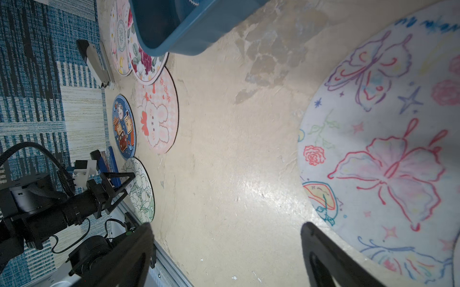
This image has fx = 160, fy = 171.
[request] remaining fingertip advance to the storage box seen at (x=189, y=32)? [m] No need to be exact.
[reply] 0.13
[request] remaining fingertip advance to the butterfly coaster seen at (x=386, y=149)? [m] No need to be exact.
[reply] 0.05
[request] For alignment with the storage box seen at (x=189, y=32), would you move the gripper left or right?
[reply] left
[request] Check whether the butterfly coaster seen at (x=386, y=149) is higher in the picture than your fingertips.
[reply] yes
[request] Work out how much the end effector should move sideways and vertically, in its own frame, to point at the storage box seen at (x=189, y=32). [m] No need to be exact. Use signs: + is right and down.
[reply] -0.04, -0.11
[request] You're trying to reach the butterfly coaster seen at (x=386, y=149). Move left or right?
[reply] right
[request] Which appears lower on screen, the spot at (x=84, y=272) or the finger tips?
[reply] the spot at (x=84, y=272)
